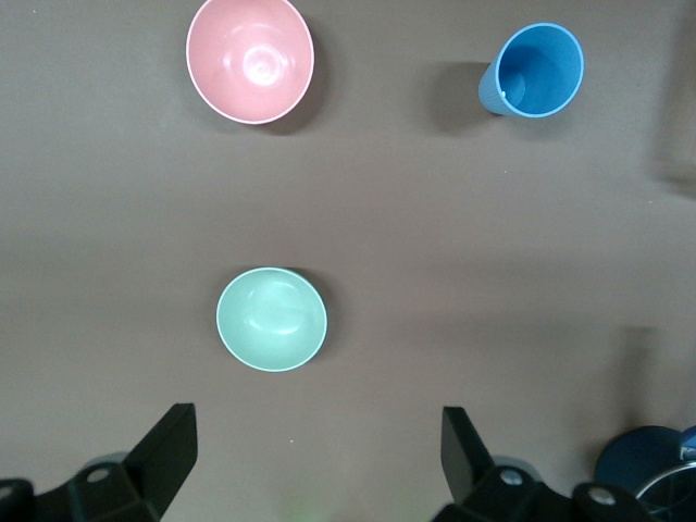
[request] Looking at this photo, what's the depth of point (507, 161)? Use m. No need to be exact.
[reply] 0.51 m
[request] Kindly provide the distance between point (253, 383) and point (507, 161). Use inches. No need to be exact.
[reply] 18 in
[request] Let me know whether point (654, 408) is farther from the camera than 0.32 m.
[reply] yes
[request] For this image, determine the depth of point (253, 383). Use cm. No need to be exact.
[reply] 59 cm
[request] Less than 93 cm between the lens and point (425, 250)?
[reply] yes
